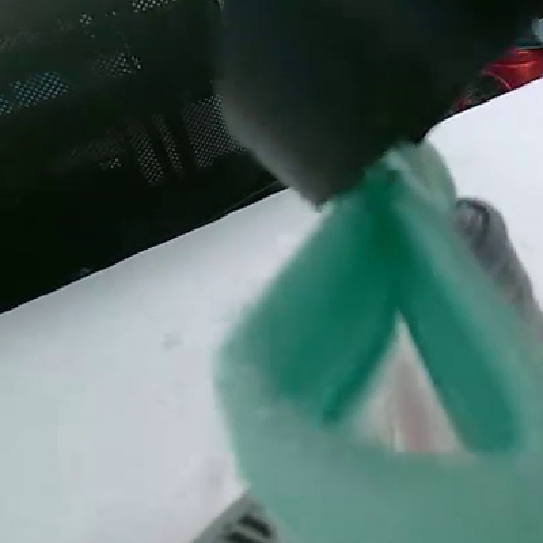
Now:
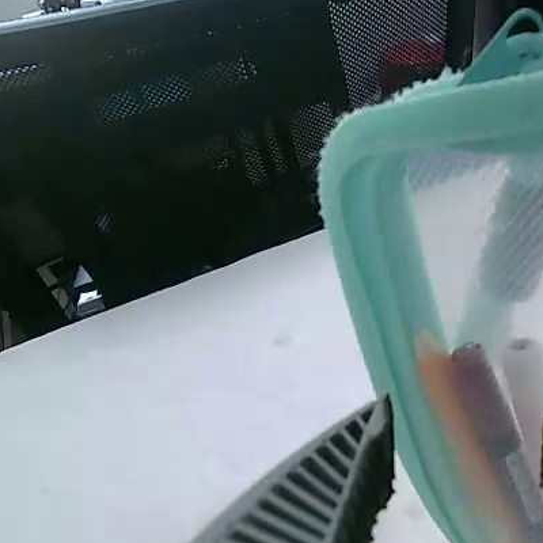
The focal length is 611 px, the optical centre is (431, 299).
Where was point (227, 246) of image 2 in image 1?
[124, 250]
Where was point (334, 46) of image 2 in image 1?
[223, 35]
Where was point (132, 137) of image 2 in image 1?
[6, 139]
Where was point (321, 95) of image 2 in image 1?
[211, 91]
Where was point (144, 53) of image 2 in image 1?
[11, 49]
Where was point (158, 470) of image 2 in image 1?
[43, 492]
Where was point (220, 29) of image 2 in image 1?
[94, 19]
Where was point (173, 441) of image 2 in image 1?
[59, 460]
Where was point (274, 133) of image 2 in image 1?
[166, 128]
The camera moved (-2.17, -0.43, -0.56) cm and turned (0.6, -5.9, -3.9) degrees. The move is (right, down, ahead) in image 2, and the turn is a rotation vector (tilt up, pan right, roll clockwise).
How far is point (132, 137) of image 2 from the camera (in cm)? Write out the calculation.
In image 1: (6, 139)
Lens distortion: small
Corrected for the turn = (6, 139) rotated by (-0.6, 5.9, 3.9) degrees = (105, 131)
Parallax in x = 105 − 132 = -27 px
Pixels from centre = 105 − 431 = -326 px
Depth = (focal length × move right − pixels from centre × move ahead) ÷ parallax = (611 × (-2.17) − (-326) × (-0.56)) ÷ (-27) = (-1325.87 − 182.56) ÷ (-27) = -1508.43 ÷ (-27) = 55.9 cm
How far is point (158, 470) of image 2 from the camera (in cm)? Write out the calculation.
In image 1: (43, 492)
Lens distortion: small
Corrected for the turn = (43, 492) rotated by (-0.6, 5.9, 3.9) degrees = (114, 464)
Parallax in x = 114 − 158 = -44 px
Pixels from centre = 114 − 431 = -317 px
Depth = (focal length × move right − pixels from centre × move ahead) ÷ parallax = (611 × (-2.17) − (-317) × (-0.56)) ÷ (-44) = (-1325.87 − 177.52) ÷ (-44) = -1503.39 ÷ (-44) = 34.2 cm
